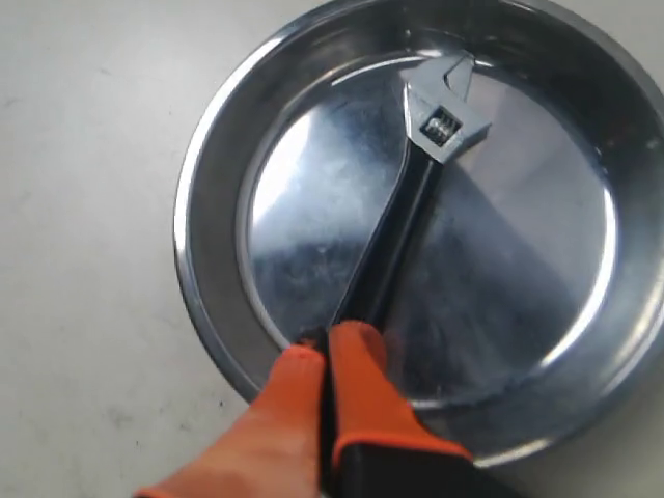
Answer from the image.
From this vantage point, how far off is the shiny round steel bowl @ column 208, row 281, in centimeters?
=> 24.4
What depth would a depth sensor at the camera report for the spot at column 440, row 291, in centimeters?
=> 24.8
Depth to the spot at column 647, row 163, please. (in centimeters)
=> 22.6
